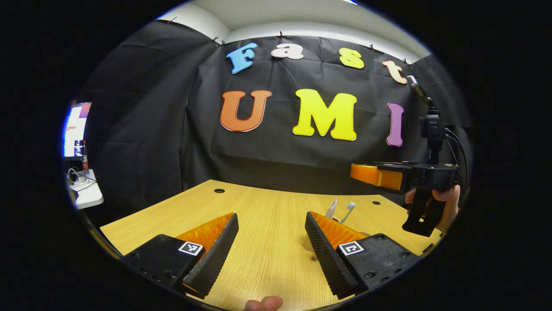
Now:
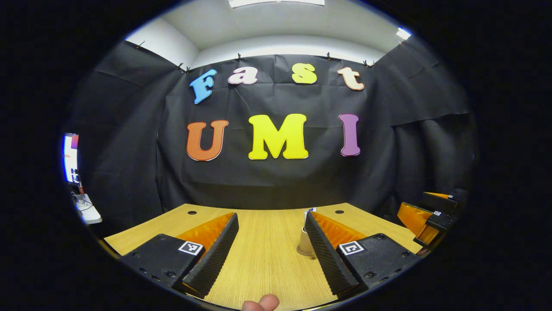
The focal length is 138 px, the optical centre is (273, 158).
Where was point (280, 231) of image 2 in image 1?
[329, 202]
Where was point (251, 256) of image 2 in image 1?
hidden
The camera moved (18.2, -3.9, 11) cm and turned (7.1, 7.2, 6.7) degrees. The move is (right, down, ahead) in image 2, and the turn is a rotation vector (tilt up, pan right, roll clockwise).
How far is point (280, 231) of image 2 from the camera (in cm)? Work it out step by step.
Same point in image 1: (329, 202)
Lens distortion: too large to triangulate
Estimated depth ≈ 43.6 cm
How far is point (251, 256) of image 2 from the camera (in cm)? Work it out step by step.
Same point in image 1: hidden, so can't triangulate
Estimated depth ≈ 28.0 cm
